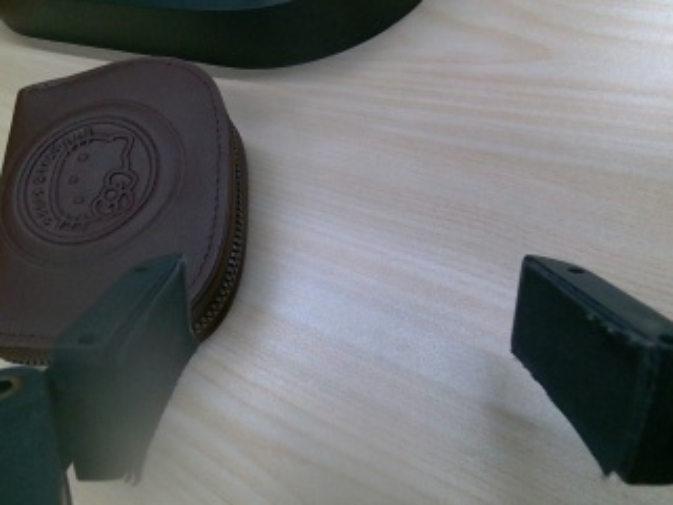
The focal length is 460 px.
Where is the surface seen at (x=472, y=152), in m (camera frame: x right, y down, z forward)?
(0.047, -0.035, 0.163)

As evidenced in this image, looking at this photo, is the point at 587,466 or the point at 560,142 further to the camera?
the point at 560,142

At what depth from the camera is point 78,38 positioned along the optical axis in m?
0.24

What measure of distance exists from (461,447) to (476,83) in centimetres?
12.9

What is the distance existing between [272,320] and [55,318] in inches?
2.51

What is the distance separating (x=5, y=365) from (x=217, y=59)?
0.497 feet

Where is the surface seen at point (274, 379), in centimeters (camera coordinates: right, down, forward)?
(-1.9, 3.9, 13.8)

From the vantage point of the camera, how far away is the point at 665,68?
16.4cm

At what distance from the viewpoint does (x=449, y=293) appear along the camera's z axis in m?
0.14

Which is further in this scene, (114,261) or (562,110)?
(562,110)

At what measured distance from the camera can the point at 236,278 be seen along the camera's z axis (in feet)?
0.48

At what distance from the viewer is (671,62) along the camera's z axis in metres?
0.16

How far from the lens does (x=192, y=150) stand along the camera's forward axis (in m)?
0.14

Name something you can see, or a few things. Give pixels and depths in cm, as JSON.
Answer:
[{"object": "embossed round emblem", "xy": [91, 190], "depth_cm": 14.3}]

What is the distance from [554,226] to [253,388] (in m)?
0.10

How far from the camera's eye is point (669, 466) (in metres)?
0.07

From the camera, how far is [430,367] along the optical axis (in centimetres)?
13.2
